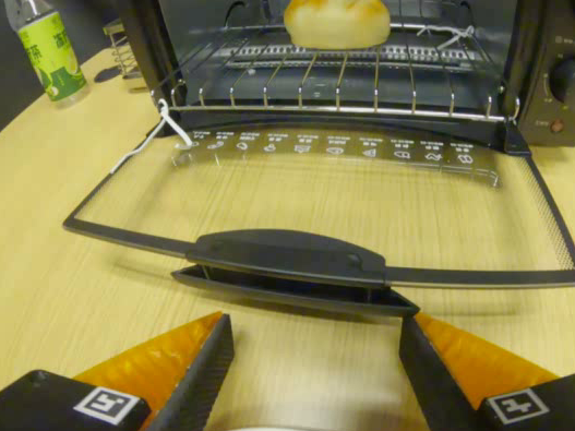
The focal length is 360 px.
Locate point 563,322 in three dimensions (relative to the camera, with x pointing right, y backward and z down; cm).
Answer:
(13.6, -13.3, 6.6)

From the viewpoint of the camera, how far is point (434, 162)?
22.8cm

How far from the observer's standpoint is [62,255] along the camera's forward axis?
0.215 m

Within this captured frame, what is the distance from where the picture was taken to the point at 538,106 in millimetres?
173

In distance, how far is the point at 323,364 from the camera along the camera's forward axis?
147 mm

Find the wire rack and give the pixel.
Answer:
[332,76]

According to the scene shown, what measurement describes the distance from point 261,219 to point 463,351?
141 mm

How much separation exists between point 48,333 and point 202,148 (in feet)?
0.638

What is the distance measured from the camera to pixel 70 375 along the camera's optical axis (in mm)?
153

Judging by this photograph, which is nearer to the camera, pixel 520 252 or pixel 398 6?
pixel 520 252

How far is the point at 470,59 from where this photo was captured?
0.238 m

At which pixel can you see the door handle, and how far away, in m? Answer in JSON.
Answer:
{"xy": [290, 254], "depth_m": 0.142}

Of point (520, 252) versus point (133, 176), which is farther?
point (133, 176)

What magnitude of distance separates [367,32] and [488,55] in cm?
9.5

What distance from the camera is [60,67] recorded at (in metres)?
0.348

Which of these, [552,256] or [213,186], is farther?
[213,186]

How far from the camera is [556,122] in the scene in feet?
0.583

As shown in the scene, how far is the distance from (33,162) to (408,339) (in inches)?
15.57

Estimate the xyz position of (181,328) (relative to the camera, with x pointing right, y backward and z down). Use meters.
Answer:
(-0.043, -0.134, 0.053)
